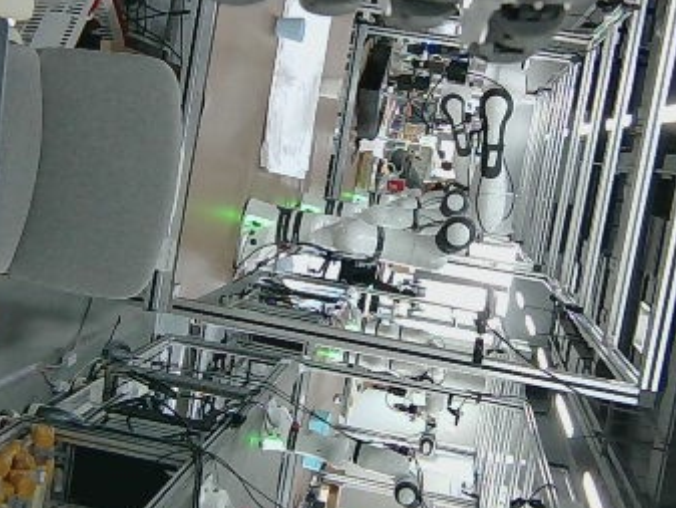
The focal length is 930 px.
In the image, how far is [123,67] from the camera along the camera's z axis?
1.225 meters

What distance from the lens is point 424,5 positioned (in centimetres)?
19.1

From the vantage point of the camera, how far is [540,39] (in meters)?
0.211

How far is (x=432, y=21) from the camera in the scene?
220mm
